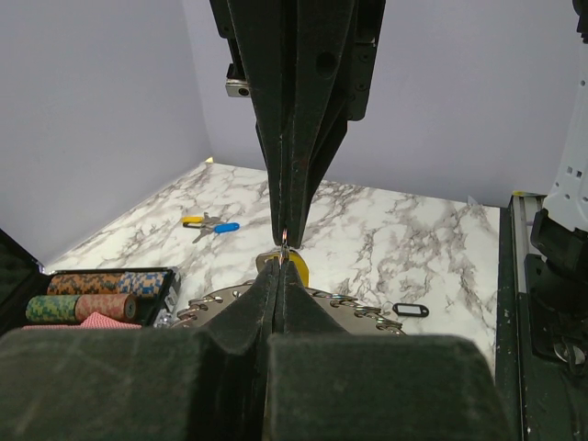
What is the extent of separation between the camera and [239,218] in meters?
0.72

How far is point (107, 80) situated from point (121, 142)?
4.71 inches

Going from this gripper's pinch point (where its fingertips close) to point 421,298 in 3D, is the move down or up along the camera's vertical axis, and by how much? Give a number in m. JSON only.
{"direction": "down", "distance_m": 0.086}

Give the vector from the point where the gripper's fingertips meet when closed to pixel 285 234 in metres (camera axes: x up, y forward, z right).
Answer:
(0.014, 0.017, 0.001)

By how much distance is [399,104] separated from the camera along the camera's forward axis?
2.361 ft

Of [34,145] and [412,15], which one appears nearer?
[34,145]

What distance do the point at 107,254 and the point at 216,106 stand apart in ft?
1.52

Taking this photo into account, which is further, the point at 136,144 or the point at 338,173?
the point at 338,173

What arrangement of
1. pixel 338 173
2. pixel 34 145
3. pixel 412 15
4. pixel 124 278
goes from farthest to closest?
pixel 338 173 → pixel 412 15 → pixel 34 145 → pixel 124 278

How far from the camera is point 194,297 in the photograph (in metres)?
0.54

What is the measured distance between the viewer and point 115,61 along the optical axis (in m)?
0.68

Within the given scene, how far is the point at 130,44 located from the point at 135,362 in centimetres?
82.5

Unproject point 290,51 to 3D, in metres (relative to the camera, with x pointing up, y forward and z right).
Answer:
(0.066, 0.136, -0.002)

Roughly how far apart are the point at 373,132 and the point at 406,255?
30.8cm

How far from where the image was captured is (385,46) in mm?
671

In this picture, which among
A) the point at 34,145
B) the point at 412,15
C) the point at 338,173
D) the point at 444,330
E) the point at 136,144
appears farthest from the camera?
the point at 338,173

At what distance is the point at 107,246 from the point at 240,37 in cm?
63.6

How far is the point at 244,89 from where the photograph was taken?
0.20 m

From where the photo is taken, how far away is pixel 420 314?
0.48 metres

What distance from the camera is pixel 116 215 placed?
752 millimetres

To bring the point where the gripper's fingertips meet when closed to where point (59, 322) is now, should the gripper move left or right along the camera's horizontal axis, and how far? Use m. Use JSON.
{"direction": "left", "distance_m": 0.312}

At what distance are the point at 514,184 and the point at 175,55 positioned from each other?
779 mm

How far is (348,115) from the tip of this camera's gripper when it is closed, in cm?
9.6

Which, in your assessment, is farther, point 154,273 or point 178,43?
point 178,43

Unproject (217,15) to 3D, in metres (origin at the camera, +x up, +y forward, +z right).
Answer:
(0.089, 0.152, -0.034)

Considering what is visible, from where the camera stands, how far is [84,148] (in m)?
0.66

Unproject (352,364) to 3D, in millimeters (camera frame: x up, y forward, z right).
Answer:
(-12, 32, 5)
